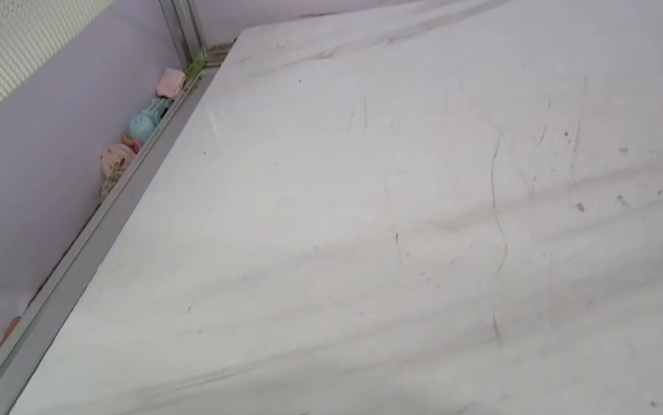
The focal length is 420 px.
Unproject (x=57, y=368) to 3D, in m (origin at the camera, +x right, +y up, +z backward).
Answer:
(-0.167, -0.092, -0.226)

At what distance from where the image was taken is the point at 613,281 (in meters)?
0.230

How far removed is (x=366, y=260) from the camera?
0.257m

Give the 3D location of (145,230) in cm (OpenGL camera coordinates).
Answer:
(-14.2, -1.6, -30.3)

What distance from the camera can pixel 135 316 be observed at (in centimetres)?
24.7

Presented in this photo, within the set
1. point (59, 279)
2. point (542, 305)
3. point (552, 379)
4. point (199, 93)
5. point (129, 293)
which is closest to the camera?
point (552, 379)

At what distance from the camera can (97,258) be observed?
0.989 feet

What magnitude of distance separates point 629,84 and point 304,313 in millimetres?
265

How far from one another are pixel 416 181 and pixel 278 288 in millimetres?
116

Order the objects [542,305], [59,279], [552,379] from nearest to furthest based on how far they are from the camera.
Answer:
[552,379] → [542,305] → [59,279]

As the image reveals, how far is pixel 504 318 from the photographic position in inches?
8.72

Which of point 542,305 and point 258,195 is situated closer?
point 542,305

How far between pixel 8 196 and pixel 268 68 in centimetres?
27.0

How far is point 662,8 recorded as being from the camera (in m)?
0.393

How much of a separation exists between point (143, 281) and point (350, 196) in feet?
0.497

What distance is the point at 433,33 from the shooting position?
43.2 centimetres

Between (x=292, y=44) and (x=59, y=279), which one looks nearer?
(x=59, y=279)

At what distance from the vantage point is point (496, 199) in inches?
10.92

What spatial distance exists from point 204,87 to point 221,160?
6.13 inches

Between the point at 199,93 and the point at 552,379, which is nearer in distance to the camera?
the point at 552,379

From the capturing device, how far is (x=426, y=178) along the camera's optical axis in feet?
0.981

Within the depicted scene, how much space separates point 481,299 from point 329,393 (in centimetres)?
8.9

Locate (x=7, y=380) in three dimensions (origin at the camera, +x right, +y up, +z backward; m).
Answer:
(-0.214, -0.107, -0.237)
